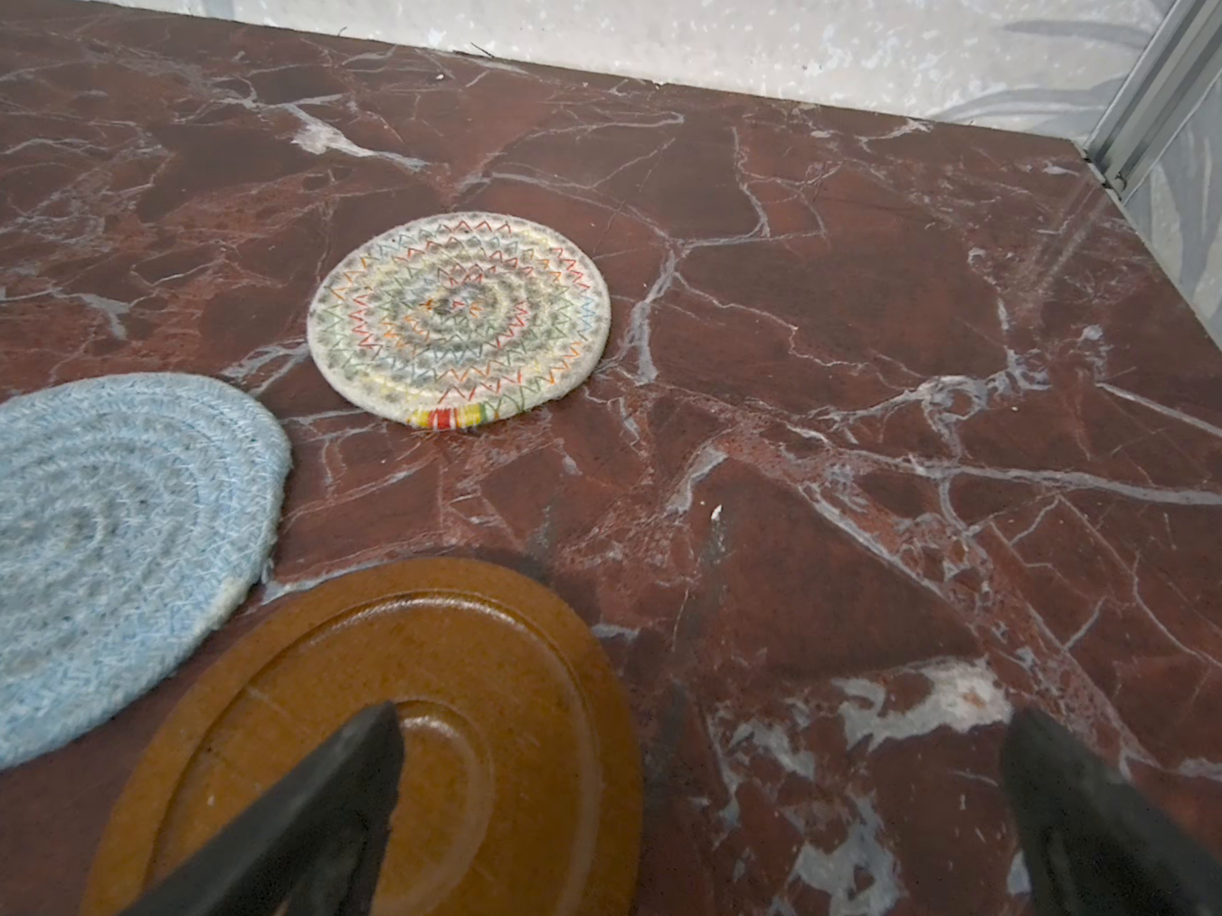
Q1. Any idea how far the grey-blue coaster located at (61, 538) is from the cream spiral coaster located at (459, 320)?
1: 7.1 inches 2: 10.5 inches 3: 4.7 inches 4: 3.2 inches
A1. 3: 4.7 inches

Q2. Could you tell me the width of the cream spiral coaster located at (459, 320)?
1: 4.1 inches 2: 5.9 inches
A2. 1: 4.1 inches

Q3. Which is at a greater distance from the camera, the cream spiral coaster located at (459, 320) or the grey-blue coaster located at (61, 538)?
1: the grey-blue coaster 2: the cream spiral coaster
A3. 2: the cream spiral coaster

